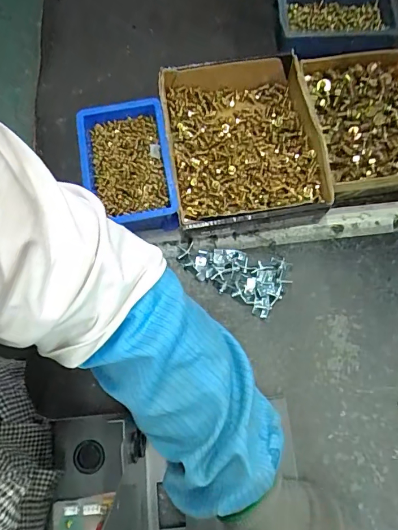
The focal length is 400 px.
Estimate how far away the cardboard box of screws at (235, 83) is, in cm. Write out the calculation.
Endpoints: (227, 62), (255, 231)
True size ≈ 19.4 cm
Apparent size = √((255 − 227)² + (231 − 62)²) = 171 px
Distance = focal length × true size / apparent size = 400 × 19.4 / 171 = 45.4 cm
